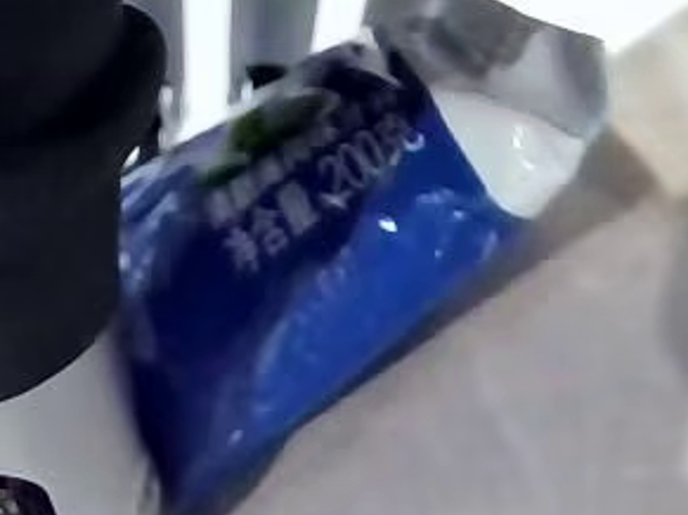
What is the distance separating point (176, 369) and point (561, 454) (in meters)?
0.061

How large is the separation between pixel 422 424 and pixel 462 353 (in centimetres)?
1.5

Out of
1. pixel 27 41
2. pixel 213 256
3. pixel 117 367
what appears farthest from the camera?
pixel 213 256

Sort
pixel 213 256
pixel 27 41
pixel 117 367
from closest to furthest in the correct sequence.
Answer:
pixel 27 41 → pixel 117 367 → pixel 213 256

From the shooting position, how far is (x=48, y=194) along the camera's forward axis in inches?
2.37

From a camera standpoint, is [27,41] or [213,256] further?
[213,256]

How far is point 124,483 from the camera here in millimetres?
97

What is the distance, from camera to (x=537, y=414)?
125 millimetres

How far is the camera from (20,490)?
8.5 cm

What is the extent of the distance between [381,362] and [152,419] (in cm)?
4.7

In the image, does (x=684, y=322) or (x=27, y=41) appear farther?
(x=684, y=322)

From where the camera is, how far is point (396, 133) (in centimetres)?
12.6

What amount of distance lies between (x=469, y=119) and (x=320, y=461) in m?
0.067

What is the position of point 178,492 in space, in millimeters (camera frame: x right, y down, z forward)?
(-26, 37, 111)

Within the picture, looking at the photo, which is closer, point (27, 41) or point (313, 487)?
point (27, 41)

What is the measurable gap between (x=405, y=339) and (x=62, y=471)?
0.070 m

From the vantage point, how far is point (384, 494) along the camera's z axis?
124 mm

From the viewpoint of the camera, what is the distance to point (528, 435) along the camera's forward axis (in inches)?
4.84

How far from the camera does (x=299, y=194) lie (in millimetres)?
118

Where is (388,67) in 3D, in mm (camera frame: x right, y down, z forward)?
(8, -34, 128)

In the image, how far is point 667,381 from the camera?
4.87 inches

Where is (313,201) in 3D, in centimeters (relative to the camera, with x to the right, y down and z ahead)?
(-0.5, -1.0, 11.9)
